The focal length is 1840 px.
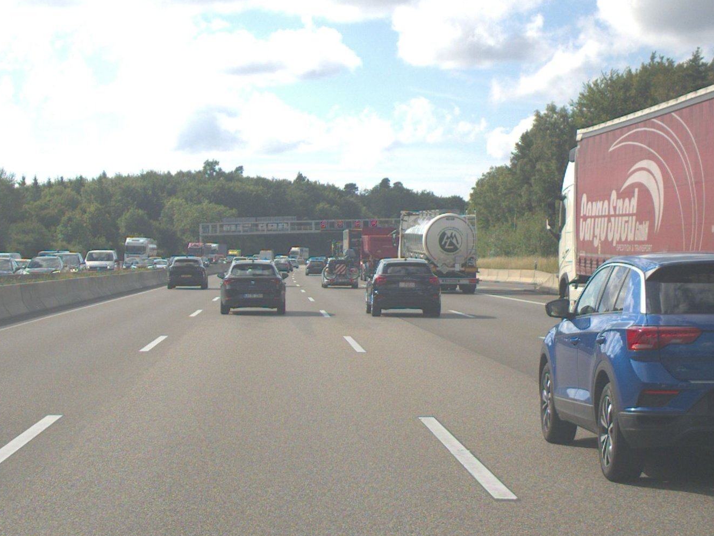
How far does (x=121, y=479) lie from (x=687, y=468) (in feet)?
12.8

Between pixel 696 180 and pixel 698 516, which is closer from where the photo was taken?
pixel 698 516

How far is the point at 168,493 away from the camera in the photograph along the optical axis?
1173 cm

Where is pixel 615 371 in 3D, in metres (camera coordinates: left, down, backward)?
(-1.74, 0.69, -12.47)

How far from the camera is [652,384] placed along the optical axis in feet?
37.4

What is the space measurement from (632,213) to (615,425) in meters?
21.3

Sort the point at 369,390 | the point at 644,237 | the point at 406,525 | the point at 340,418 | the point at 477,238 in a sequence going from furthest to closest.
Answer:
the point at 477,238
the point at 644,237
the point at 369,390
the point at 340,418
the point at 406,525

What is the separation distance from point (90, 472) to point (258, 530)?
2975 mm

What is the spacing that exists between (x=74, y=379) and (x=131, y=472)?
9.65 metres

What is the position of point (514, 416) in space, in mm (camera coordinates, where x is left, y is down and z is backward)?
(-1509, 1406, -17664)

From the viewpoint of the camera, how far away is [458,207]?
3109 inches

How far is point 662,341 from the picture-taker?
11049mm

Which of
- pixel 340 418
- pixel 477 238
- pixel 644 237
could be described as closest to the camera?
pixel 340 418

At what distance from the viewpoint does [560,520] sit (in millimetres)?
10684

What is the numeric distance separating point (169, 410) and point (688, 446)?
27.3ft

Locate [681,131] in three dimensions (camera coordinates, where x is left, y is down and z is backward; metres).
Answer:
(-5.19, -2.17, -29.70)

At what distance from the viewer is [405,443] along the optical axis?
1511 cm

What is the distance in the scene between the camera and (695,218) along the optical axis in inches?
1127

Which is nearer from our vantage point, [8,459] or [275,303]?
[8,459]

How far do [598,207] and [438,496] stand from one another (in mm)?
25972

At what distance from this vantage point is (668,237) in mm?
30654

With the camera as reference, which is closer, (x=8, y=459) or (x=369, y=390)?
(x=8, y=459)

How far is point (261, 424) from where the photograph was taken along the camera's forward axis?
16572mm
